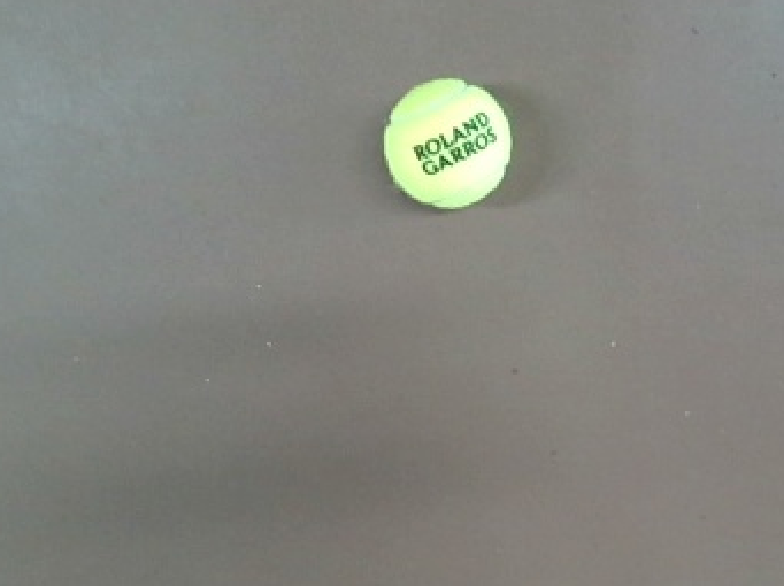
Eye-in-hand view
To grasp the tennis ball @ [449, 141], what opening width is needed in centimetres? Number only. 6.6
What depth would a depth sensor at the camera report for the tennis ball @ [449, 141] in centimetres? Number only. 45.5
